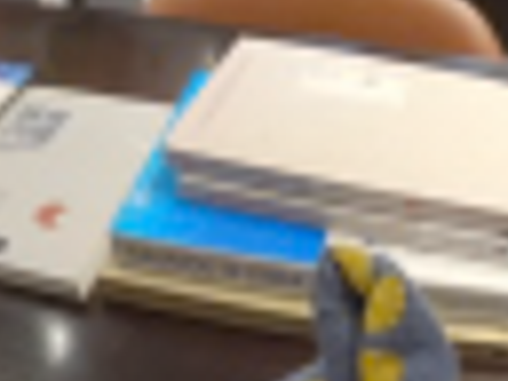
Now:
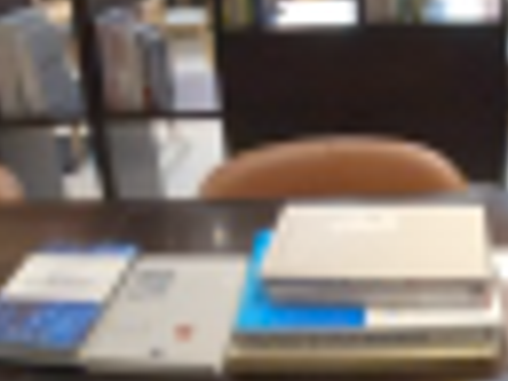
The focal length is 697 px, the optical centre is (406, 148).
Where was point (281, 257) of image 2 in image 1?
[211, 120]
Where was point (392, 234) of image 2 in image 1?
[394, 112]
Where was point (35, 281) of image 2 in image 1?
out of view
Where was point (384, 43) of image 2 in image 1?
out of view
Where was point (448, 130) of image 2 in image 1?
out of view
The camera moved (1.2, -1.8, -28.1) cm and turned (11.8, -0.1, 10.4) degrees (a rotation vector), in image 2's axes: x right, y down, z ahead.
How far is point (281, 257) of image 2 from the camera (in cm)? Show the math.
Same point in image 1: (211, 120)
Lens distortion: too large to triangulate
Depth by eye ≈ 69.2 cm
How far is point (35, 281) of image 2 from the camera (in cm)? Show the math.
Same point in image 1: out of view, so can't triangulate
Depth by eye ≈ 74.5 cm
